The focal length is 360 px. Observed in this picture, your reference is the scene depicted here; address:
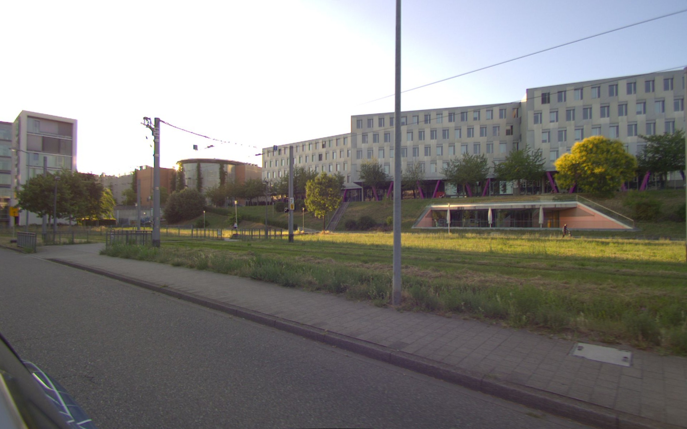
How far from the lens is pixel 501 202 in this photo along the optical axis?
6036 cm

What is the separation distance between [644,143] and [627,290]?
250 ft

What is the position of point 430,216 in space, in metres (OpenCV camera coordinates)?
(17.21, 0.64, 66.64)

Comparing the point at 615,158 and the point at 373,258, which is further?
the point at 615,158

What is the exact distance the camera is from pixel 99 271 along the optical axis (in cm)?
1056

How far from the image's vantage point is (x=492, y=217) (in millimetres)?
57072

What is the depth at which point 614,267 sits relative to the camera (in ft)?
29.4

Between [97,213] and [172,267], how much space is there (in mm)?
67017

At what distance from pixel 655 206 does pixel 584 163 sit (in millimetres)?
10316

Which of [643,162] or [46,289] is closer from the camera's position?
[46,289]

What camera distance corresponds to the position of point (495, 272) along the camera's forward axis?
832cm

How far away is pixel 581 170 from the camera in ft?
171

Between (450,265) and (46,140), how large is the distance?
317 ft

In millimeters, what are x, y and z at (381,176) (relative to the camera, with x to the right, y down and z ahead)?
(9658, -7902, 79575)

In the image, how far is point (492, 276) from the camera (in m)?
7.96

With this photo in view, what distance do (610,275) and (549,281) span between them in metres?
1.72

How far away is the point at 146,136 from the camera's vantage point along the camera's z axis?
17.2m

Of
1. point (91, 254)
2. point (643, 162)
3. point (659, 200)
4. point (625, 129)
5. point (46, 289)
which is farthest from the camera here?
point (625, 129)

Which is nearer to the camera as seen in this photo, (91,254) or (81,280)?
(81,280)

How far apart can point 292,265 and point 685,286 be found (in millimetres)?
8610

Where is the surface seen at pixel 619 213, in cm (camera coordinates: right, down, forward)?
(3769, 6, 4788)

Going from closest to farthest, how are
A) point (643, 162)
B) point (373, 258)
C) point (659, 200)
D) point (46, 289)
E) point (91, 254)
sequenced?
1. point (46, 289)
2. point (373, 258)
3. point (91, 254)
4. point (659, 200)
5. point (643, 162)

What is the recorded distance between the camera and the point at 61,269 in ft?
38.8
